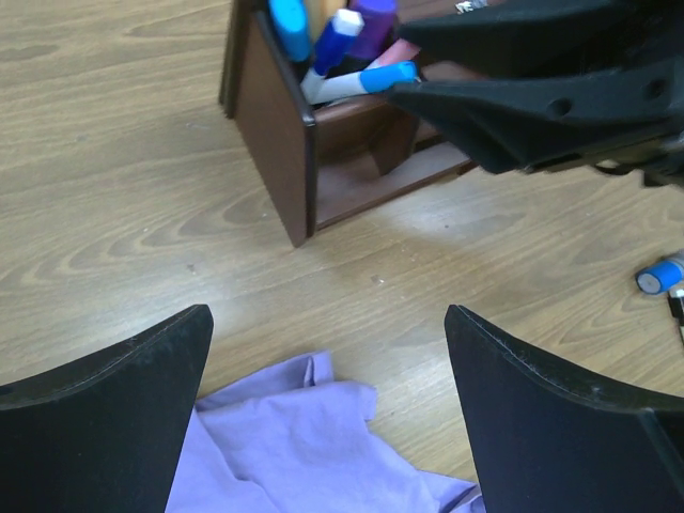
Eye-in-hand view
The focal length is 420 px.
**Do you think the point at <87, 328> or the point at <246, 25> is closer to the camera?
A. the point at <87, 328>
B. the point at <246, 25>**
B

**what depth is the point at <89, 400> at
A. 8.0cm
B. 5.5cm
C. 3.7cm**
A

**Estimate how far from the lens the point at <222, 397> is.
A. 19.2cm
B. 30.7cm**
B

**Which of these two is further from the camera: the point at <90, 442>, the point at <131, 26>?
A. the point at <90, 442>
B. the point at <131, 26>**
B

